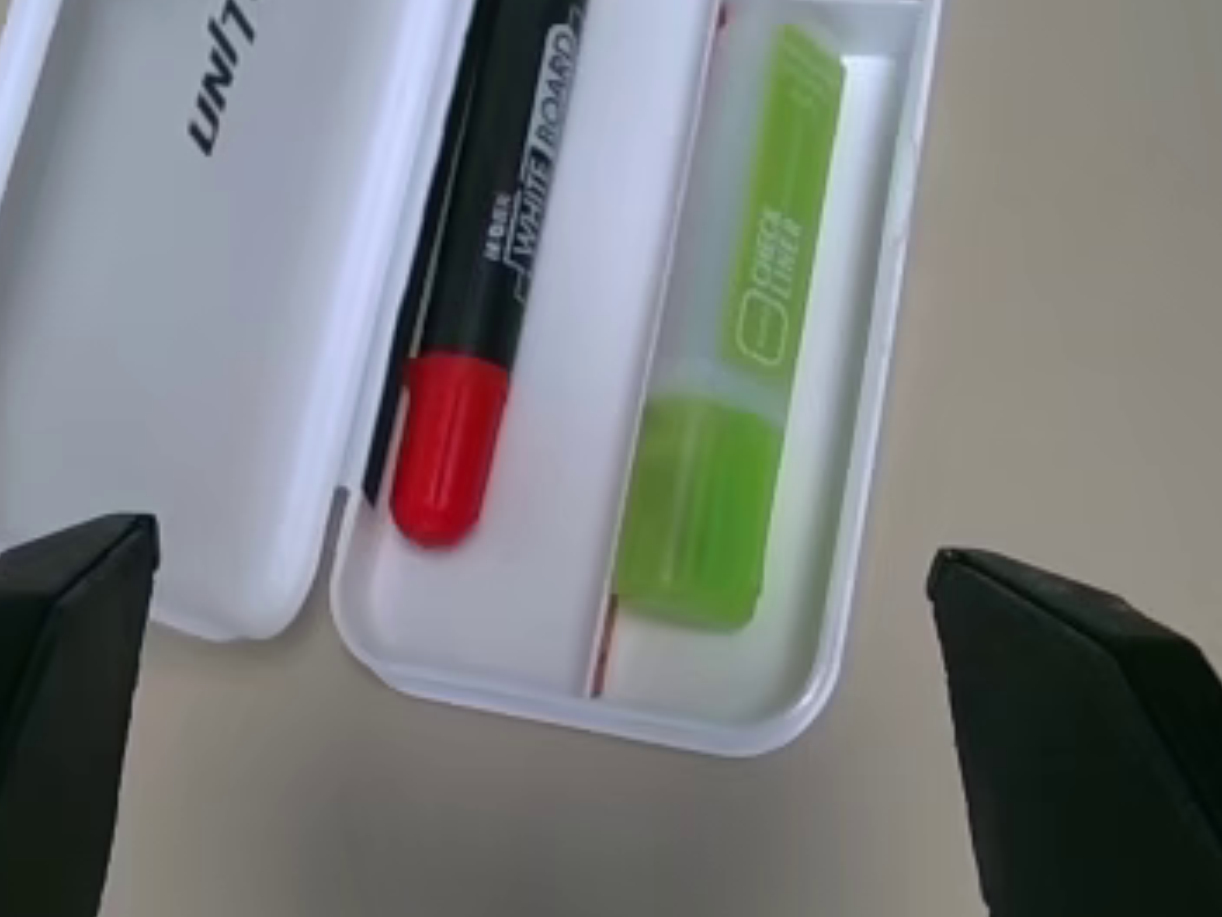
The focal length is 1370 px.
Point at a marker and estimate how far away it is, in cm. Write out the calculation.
Position in the image: (525, 88)
Opposite edges: (446, 221), (541, 241)
Size in the image = sqrt((541 - 446)^2 + (241 - 221)^2) = 97 px
True size ≈ 1.8 cm
Depth = focal length * true size / size in the image = 1370 * 1.8 / 97 = 25.4 cm
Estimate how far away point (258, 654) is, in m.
0.253
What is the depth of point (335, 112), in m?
0.249
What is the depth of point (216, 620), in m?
0.228
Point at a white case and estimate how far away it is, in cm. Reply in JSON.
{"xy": [154, 324], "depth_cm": 21.2}
